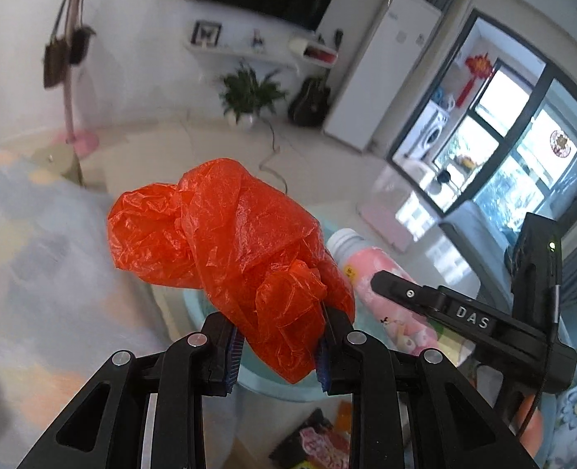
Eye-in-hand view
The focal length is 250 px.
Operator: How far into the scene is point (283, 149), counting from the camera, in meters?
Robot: 1.84m
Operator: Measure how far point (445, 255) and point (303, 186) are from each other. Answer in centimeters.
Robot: 96cm
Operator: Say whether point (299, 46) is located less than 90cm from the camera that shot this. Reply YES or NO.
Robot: NO
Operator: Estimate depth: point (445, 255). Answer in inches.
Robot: 40in
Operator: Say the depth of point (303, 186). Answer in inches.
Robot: 64in
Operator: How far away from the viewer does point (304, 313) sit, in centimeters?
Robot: 9cm
